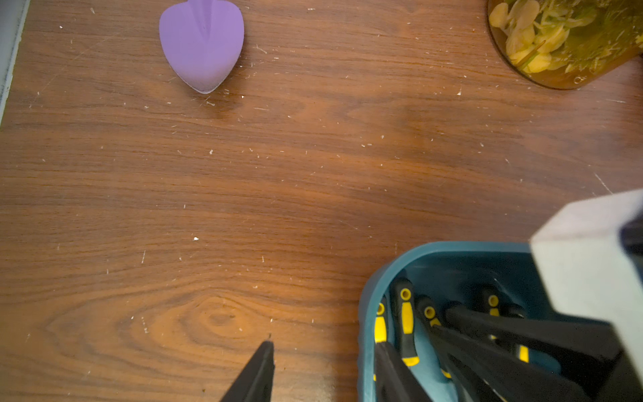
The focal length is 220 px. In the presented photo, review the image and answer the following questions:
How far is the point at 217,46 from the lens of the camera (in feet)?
0.654

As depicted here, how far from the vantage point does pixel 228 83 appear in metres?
0.207

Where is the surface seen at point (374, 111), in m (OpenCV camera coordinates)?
(0.051, -0.095, 0.216)

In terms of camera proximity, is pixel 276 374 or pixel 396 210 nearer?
pixel 276 374

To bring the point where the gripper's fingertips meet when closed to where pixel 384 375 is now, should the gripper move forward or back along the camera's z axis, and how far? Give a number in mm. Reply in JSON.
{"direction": "back", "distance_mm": 18}

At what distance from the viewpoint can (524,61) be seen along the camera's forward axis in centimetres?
22.3

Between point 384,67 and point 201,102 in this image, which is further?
point 384,67

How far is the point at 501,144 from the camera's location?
8.80 inches

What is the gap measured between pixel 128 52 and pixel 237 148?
12.9cm

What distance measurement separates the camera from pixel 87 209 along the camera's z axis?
0.181 m

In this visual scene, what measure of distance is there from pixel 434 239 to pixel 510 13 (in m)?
0.219

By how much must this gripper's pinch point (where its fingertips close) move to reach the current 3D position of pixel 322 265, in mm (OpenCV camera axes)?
(0, -13, 95)

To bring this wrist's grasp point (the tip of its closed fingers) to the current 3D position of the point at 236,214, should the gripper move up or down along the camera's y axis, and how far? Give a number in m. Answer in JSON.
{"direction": "up", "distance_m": 0.053}

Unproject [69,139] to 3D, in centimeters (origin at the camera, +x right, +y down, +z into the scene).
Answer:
(-21.0, -6.2, 18.8)

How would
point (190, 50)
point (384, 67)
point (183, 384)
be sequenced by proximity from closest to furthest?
point (183, 384) → point (190, 50) → point (384, 67)

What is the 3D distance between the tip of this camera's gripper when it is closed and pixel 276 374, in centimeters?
10.7

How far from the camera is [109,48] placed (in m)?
0.202

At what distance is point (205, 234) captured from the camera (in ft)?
0.610

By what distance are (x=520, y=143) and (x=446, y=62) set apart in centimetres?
10.6

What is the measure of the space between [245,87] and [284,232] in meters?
0.131

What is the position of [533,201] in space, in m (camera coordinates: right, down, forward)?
(0.205, -0.015, 0.218)

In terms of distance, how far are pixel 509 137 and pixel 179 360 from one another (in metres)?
0.348

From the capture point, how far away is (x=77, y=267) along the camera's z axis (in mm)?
175

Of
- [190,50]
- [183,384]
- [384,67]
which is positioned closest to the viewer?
[183,384]

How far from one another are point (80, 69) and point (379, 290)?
299 mm

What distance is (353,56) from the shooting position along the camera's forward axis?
8.78 inches
